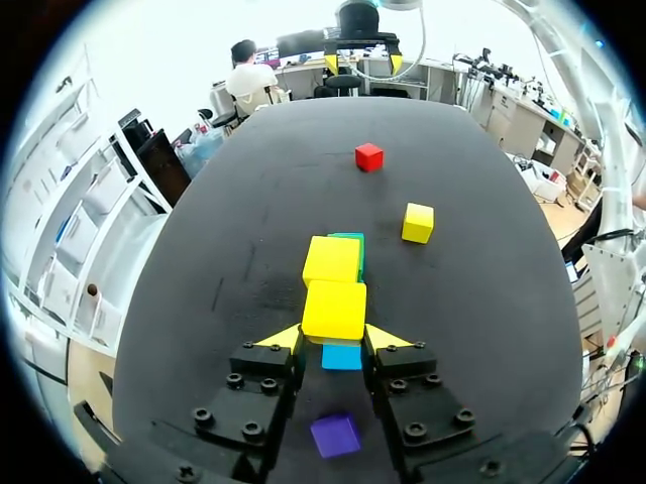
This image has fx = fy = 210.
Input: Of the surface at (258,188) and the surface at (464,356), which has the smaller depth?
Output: The surface at (464,356).
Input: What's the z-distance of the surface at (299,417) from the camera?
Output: 5.5 inches.
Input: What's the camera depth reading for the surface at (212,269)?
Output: 9.2 inches.
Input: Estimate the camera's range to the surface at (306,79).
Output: 79.3 inches.
